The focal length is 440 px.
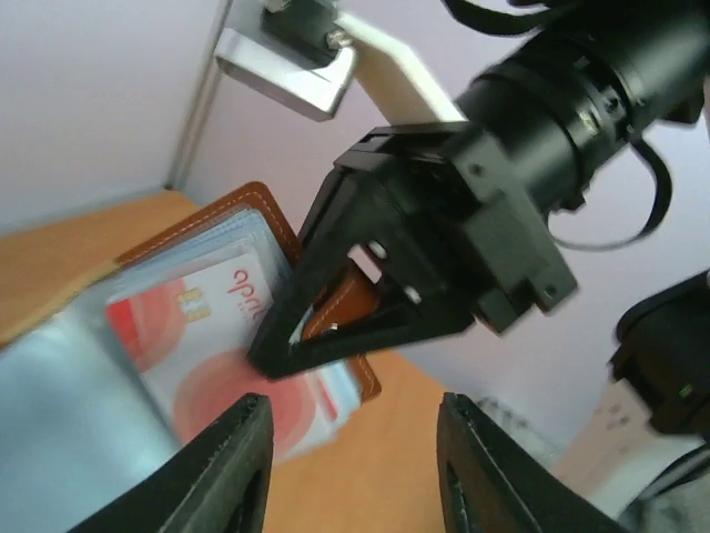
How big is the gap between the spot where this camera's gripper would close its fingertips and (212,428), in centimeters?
3.2

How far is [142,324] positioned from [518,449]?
4.93 inches

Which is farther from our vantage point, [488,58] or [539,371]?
[539,371]

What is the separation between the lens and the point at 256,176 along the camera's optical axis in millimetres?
800

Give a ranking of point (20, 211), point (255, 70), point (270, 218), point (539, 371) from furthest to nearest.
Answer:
point (539, 371) → point (20, 211) → point (270, 218) → point (255, 70)

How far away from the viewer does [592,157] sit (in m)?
0.149

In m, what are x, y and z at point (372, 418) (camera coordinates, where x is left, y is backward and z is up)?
(-0.030, -0.618, -0.220)

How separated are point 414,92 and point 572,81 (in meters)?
0.056

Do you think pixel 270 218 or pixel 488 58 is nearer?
pixel 270 218

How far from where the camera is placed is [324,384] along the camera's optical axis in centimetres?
17.1

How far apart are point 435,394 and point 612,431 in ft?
1.308

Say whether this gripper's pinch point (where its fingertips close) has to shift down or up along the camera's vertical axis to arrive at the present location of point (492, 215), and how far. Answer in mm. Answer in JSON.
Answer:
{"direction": "up", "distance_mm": 47}

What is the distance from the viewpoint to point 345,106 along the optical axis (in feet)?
2.286

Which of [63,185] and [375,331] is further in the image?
[63,185]

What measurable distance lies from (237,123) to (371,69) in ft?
2.290

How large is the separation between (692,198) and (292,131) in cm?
59.8

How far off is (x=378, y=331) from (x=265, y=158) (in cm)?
68.1

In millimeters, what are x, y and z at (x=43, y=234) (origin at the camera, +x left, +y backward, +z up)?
(421, -589, 39)

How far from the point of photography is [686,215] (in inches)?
22.91

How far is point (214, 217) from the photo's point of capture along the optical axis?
0.148 metres

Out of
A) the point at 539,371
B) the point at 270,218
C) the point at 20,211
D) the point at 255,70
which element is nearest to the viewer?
the point at 255,70

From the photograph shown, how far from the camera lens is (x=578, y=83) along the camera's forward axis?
14.4 centimetres

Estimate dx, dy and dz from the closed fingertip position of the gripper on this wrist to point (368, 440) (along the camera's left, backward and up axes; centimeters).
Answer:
(-2.3, -48.7, -20.4)

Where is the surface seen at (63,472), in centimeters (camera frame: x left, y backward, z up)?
(9.4, -14.0, -6.8)

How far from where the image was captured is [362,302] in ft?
0.531

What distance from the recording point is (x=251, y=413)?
86 millimetres

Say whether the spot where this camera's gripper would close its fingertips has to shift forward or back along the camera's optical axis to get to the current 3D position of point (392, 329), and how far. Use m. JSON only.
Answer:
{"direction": "forward", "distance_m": 0.059}
